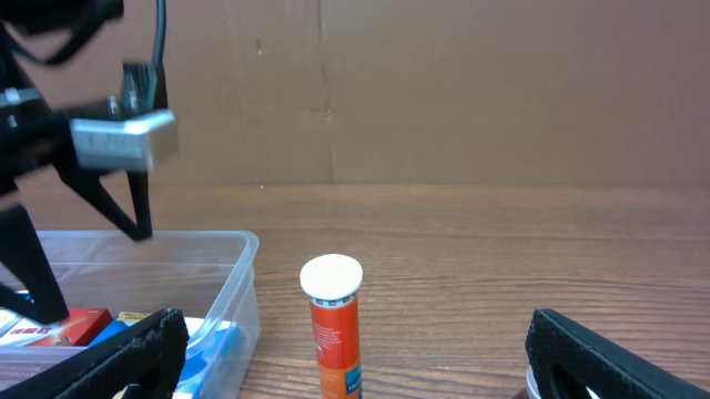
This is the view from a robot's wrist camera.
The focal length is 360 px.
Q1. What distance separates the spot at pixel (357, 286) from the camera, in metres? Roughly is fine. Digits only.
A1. 0.19

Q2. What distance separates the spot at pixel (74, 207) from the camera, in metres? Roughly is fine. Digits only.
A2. 0.61

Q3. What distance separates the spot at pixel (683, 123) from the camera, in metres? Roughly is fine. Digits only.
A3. 0.54

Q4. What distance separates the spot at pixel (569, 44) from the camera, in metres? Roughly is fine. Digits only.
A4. 0.51

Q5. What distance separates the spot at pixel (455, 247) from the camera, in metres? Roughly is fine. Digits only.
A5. 0.45

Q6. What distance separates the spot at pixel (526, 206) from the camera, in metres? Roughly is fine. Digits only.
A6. 0.54

